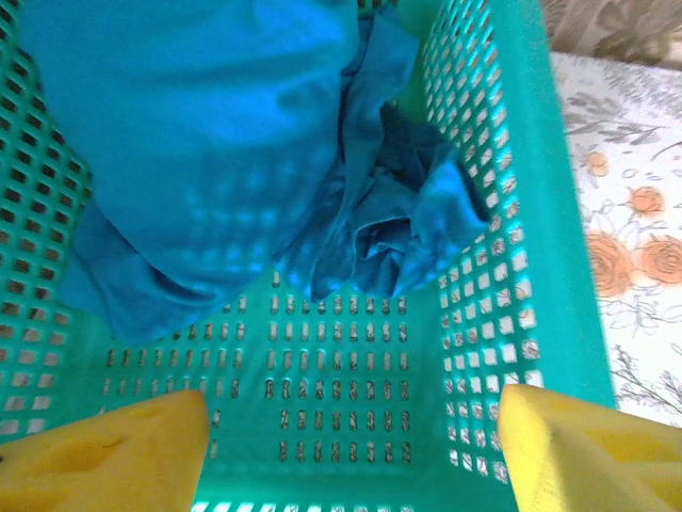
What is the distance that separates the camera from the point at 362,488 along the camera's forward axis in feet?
0.657

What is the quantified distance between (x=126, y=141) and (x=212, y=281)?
0.080 metres

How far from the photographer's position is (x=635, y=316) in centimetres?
22.9

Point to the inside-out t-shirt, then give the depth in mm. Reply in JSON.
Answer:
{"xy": [214, 140], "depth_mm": 184}

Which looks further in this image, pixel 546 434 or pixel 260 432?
pixel 260 432

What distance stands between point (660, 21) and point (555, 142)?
211mm

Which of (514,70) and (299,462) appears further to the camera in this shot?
(299,462)

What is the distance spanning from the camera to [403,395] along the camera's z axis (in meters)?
0.220

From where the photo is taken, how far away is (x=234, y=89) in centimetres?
17.0

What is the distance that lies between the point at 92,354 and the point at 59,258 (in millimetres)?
56

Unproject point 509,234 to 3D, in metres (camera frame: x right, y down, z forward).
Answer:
(0.063, -0.009, 0.158)

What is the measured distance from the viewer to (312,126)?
192 millimetres

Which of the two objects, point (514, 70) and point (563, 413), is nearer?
point (563, 413)

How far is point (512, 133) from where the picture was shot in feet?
0.524

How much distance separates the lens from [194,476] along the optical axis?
0.089 m

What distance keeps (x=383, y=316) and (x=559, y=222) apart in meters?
0.117

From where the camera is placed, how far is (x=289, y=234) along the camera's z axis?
0.217 meters

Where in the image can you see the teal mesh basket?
[512,213]

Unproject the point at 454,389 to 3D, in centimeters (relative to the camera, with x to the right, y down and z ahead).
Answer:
(5.2, 6.3, 19.6)
